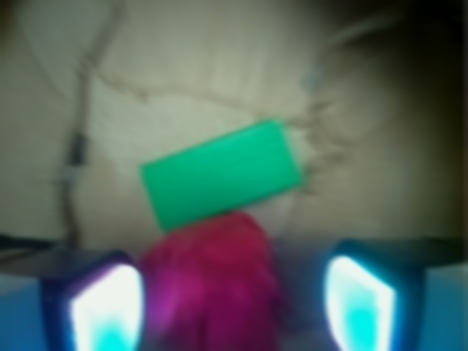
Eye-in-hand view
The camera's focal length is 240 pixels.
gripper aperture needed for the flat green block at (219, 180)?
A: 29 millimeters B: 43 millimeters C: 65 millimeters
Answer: A
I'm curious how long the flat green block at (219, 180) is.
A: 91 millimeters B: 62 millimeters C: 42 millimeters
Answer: B
